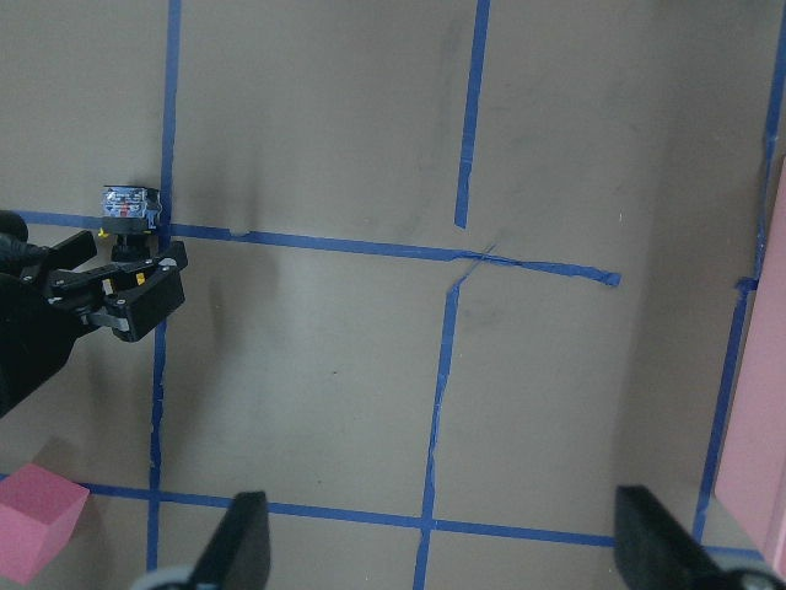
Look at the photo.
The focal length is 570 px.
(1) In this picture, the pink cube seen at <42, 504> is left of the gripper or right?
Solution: left
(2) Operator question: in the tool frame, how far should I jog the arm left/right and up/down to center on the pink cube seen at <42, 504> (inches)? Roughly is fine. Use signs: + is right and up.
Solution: [-12, -6]
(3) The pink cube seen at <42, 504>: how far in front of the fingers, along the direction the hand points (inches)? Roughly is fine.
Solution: 11
